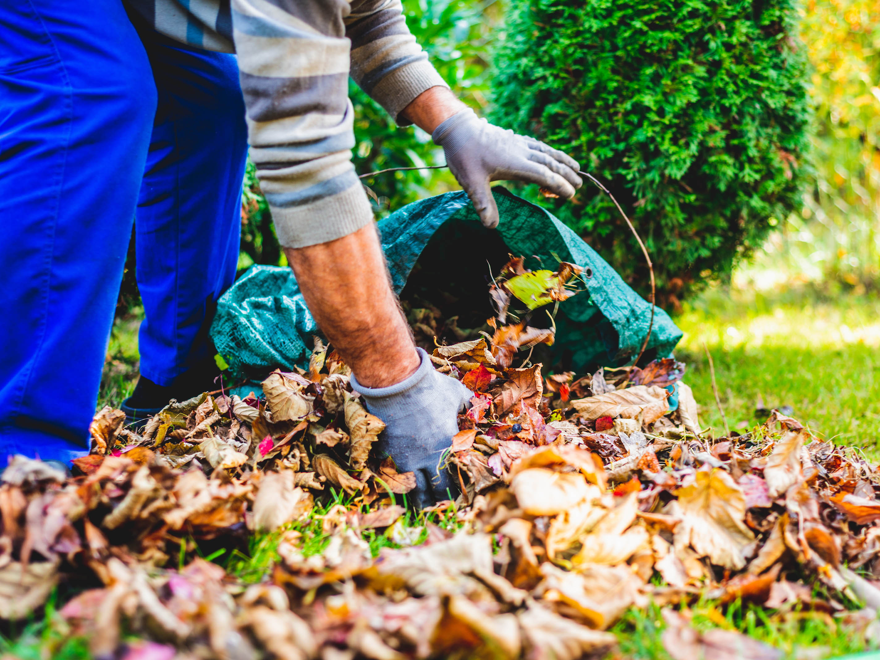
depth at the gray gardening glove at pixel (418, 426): 83.9 centimeters.
